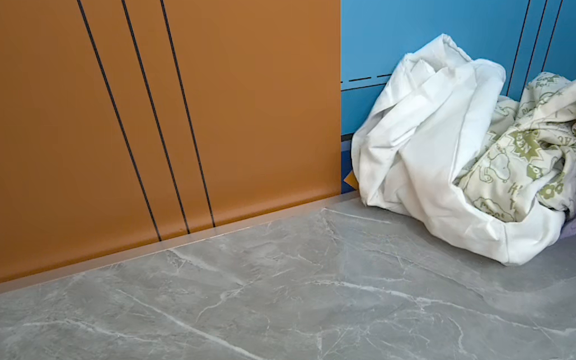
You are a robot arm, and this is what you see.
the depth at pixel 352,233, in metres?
0.500

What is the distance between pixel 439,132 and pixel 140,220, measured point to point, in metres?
0.409

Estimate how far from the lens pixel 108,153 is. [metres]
0.485

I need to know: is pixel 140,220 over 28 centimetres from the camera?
Yes

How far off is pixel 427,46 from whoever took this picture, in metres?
0.517

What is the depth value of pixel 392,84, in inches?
20.5

